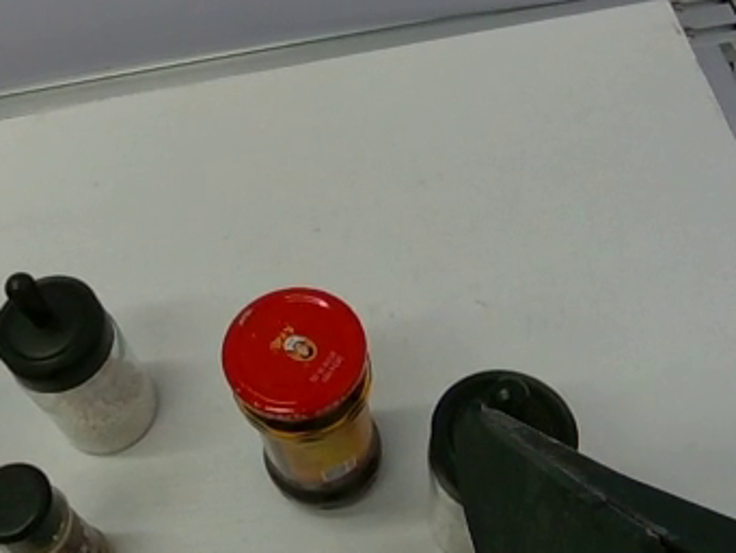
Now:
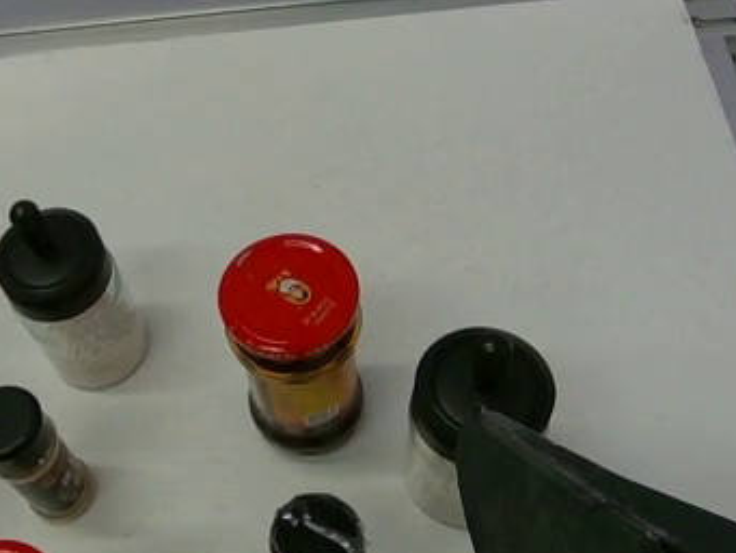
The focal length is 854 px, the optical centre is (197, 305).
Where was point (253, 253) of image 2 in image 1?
[255, 311]
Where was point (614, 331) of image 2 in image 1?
[634, 357]
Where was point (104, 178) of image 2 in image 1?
[103, 236]
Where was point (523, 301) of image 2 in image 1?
[537, 332]
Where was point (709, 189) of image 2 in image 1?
[718, 202]
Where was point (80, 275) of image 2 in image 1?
[83, 342]
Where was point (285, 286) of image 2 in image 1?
[290, 343]
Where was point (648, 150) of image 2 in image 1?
[652, 166]
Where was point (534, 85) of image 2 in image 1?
[529, 109]
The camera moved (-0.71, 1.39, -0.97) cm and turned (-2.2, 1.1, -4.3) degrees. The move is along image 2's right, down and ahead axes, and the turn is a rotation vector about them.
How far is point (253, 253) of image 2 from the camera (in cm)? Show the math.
In image 1: (255, 311)
Lens distortion: small
Without the rotation = (255, 311) rotated by (2.2, -1.1, 4.3) degrees = (239, 282)
Disparity in y = 282 - 253 = 29 px
Pixels from centre = 282 - 305 = -23 px
Depth = (focal length * move down - pixels from centre * move ahead) / disparity = (854 * 1.39 - (-23) * (-0.97)) / 29 = (1187.06 - 22.31) / 29 = 1164.75 / 29 = 40.2 cm
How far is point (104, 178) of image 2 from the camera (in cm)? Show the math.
In image 1: (103, 236)
Lens distortion: small
Without the rotation = (103, 236) rotated by (2.2, -1.1, 4.3) degrees = (93, 195)
Disparity in y = 195 - 178 = 17 px
Pixels from centre = 195 - 305 = -110 px
Depth = (focal length * move down - pixels from centre * move ahead) / disparity = (854 * 1.39 - (-110) * (-0.97)) / 17 = (1187.06 - 106.7) / 17 = 1080.36 / 17 = 63.6 cm
